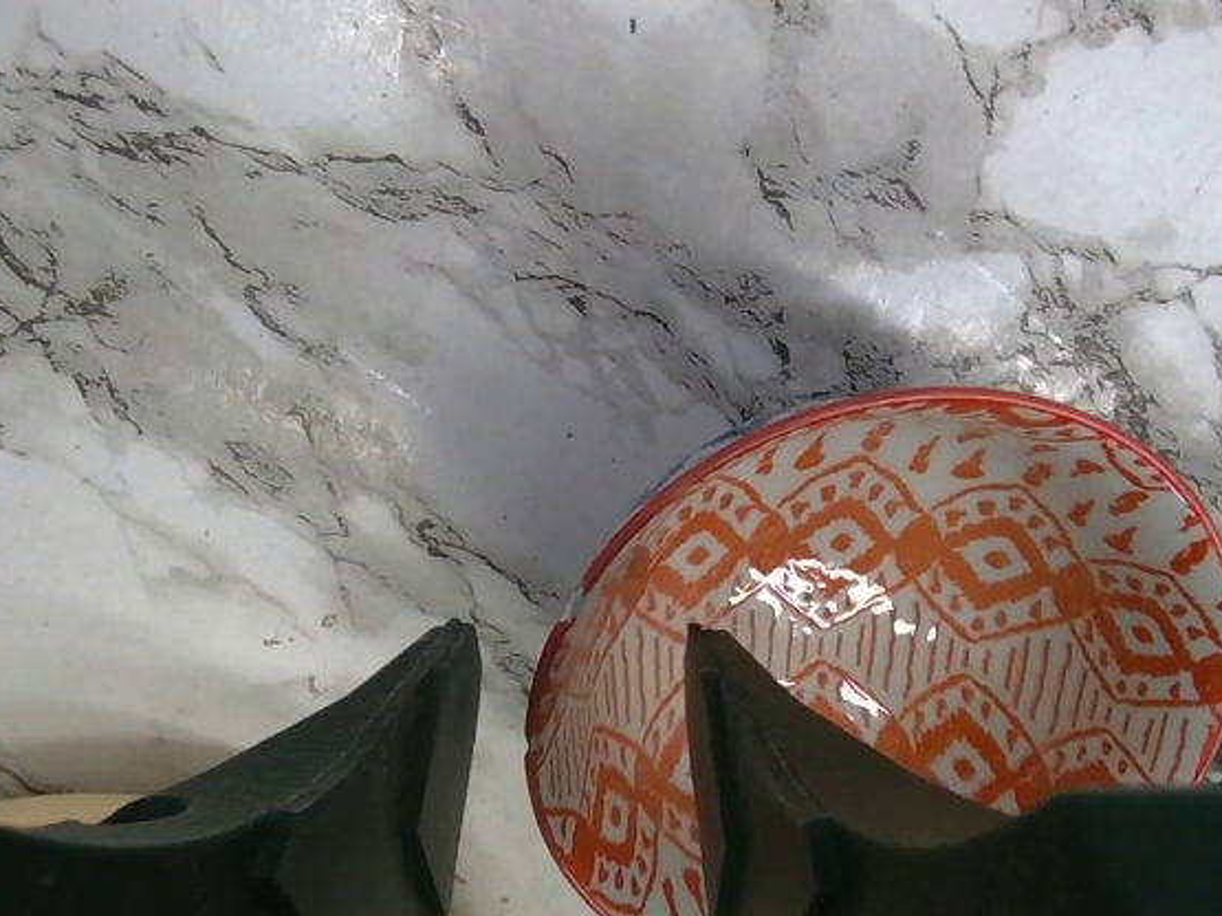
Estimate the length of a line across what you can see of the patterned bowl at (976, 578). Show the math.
True span ≈ 11.1 cm
Edges: (529, 781), (1204, 512)
Apparent span = √((1204 - 529)² + (781 - 512)²) = 727 px
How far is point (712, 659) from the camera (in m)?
0.12
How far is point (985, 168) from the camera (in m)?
0.16
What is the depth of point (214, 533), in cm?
17.6
